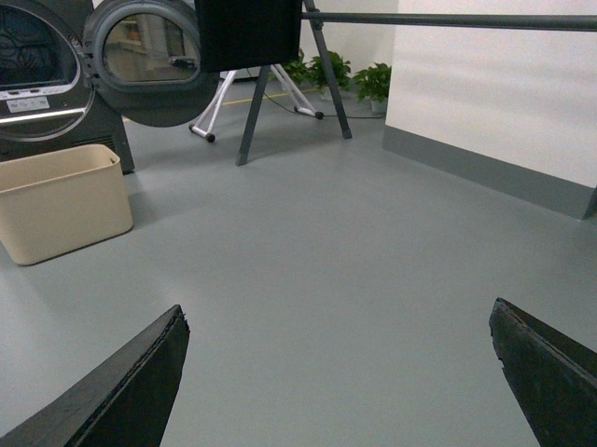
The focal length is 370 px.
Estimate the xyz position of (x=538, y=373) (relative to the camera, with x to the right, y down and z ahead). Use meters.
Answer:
(0.053, 0.032, 0.081)

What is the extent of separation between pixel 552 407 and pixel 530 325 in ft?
0.06

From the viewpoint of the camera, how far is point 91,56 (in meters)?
1.33

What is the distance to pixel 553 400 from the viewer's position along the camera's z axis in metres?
0.08

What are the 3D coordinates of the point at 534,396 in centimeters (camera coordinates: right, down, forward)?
(5.3, 3.8, 8.3)

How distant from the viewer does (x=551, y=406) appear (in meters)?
0.08

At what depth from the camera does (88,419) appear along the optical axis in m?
0.06

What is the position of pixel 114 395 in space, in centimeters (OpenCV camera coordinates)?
(-3.4, 3.1, 6.8)

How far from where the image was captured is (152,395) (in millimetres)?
81

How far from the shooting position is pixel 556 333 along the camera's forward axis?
3.24 inches

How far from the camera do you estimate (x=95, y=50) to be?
1306mm

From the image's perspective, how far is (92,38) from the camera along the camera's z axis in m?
1.29

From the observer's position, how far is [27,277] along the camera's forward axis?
987 mm
